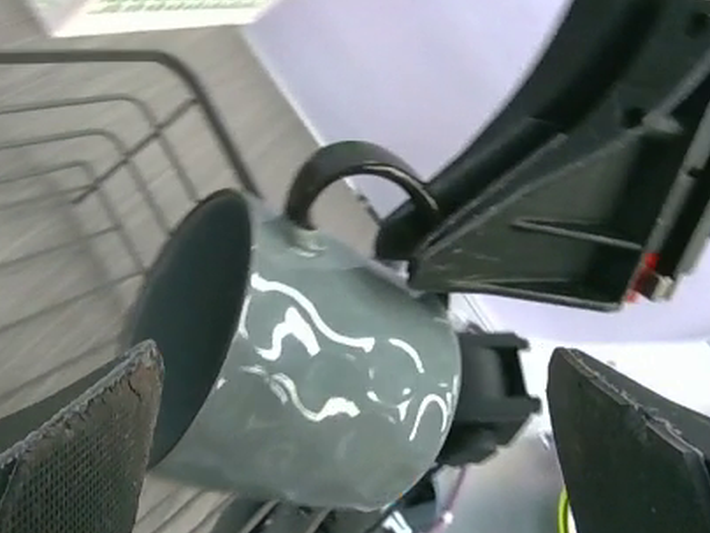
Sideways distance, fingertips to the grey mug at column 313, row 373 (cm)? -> Around 1.3 centimeters left.
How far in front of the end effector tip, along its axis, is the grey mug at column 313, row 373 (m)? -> The grey mug at column 313, row 373 is 0.017 meters ahead.
